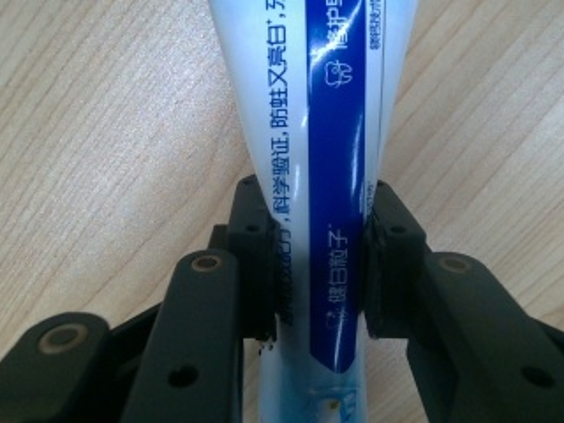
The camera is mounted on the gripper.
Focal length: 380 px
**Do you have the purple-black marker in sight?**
No

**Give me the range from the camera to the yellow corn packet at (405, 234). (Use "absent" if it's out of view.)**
absent

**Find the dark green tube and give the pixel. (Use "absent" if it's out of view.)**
absent

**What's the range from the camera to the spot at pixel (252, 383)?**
Maybe 0.127 m.

